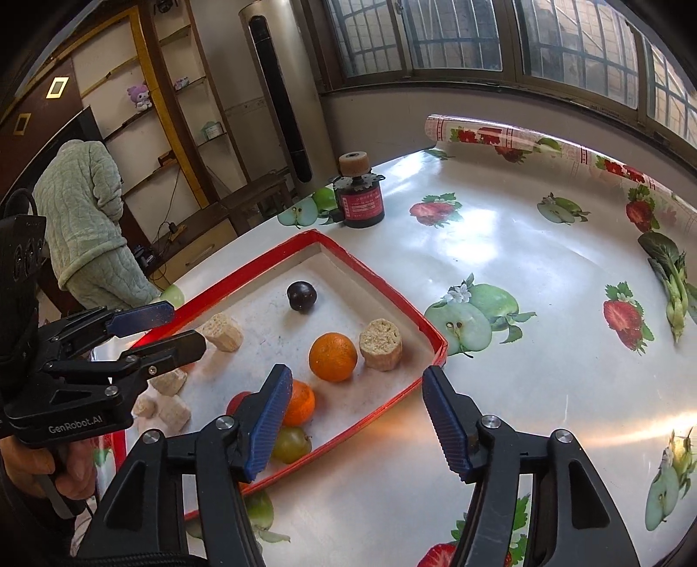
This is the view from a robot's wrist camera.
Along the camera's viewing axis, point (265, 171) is 1.86 m out.
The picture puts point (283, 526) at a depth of 0.13 m.
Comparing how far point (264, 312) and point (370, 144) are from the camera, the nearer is point (264, 312).
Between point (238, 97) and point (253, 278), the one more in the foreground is point (253, 278).
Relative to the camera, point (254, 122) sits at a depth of 1.60 m.
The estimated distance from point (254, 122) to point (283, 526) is 2.22 m.
